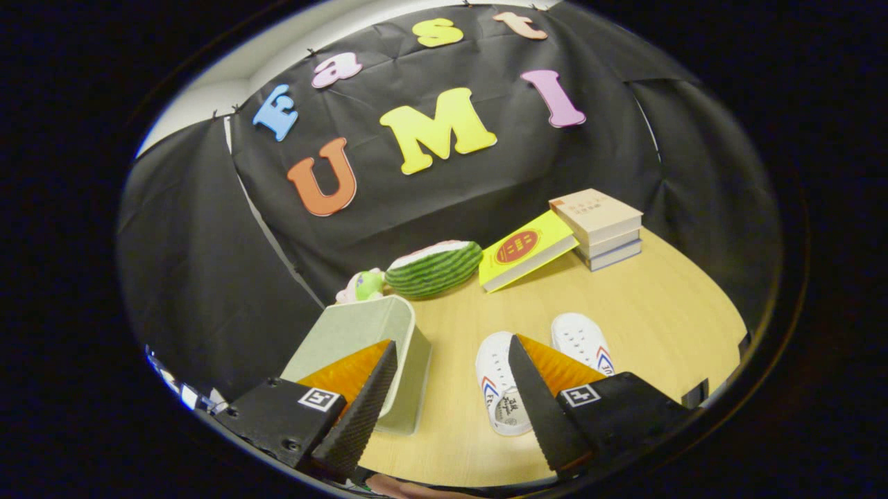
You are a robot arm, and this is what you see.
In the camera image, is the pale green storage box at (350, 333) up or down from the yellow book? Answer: down
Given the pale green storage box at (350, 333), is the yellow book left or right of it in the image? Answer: right
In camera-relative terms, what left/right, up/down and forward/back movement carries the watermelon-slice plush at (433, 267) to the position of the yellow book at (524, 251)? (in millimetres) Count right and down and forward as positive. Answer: 236, -48, -27
